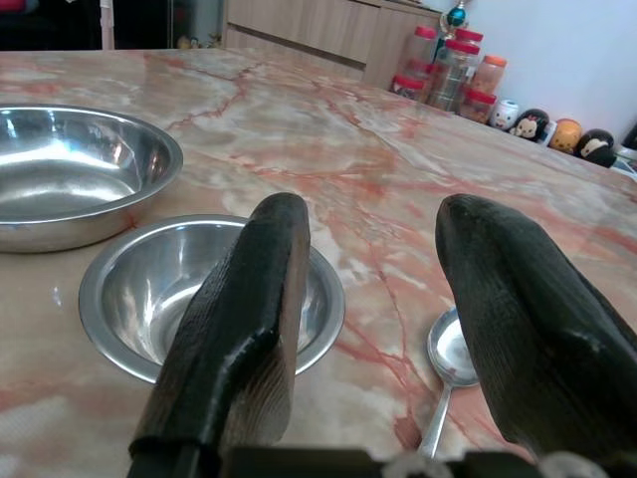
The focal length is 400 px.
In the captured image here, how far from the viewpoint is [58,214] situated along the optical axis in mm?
209

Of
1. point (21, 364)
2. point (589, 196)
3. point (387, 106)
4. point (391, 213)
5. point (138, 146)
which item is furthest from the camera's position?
point (387, 106)

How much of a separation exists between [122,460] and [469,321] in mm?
145

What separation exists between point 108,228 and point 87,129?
0.11m

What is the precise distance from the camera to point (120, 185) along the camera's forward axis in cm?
30.4

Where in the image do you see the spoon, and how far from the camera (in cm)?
[446, 362], 21.8 cm

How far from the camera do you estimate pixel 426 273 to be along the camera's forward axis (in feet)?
0.99

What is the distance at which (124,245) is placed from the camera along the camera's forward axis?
0.20m

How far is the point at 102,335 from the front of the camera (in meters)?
0.15

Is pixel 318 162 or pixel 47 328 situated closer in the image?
pixel 47 328

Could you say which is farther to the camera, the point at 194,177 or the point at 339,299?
the point at 194,177

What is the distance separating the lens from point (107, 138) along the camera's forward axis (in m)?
0.31

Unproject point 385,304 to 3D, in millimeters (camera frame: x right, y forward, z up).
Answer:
(45, 263, -45)

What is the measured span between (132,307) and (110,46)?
107.5 centimetres

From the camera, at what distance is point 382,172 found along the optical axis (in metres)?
0.45

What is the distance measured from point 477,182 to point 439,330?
311mm

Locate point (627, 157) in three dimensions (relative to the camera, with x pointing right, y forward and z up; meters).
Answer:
(0.973, 1.247, 0.241)

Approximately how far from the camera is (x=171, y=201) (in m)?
0.30
